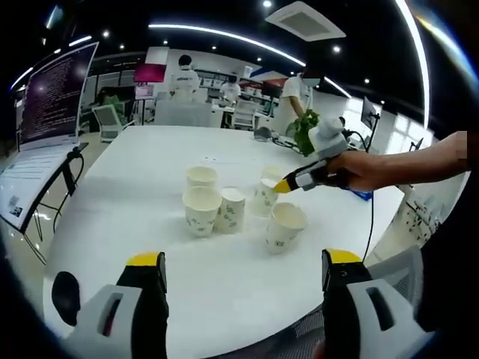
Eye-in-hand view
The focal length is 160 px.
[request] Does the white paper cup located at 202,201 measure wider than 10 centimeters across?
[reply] No
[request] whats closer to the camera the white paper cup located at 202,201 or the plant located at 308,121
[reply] The white paper cup
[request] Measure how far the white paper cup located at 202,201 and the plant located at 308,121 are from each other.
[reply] 73.7 centimeters
